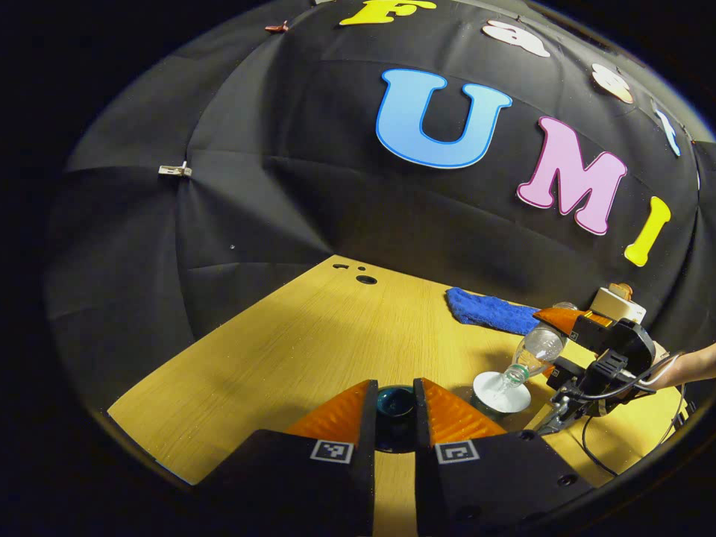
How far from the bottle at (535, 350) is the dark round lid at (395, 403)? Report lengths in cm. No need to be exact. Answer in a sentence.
A string stretched from the dark round lid at (395, 403) to the bottle at (535, 350) would measure 20 centimeters.
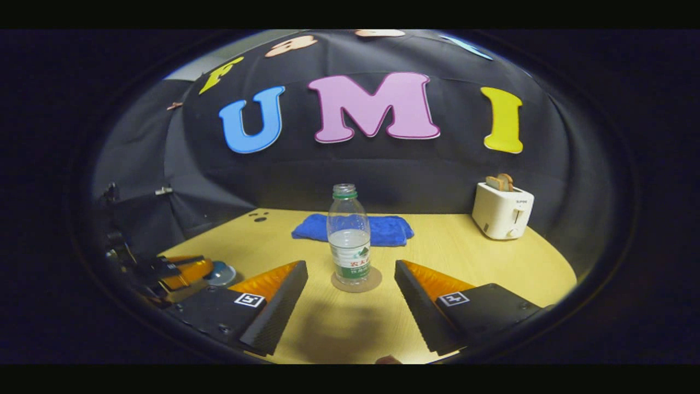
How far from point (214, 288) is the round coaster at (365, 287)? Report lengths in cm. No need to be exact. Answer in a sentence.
A string stretched from the round coaster at (365, 287) to point (214, 288) would measure 28 centimeters.
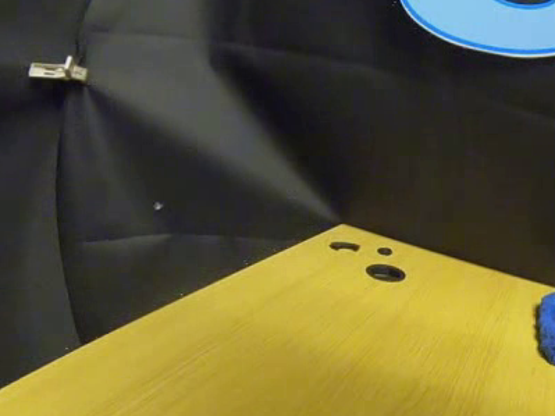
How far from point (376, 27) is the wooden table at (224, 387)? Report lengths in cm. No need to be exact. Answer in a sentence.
A string stretched from the wooden table at (224, 387) to point (376, 27) would measure 52 centimeters.
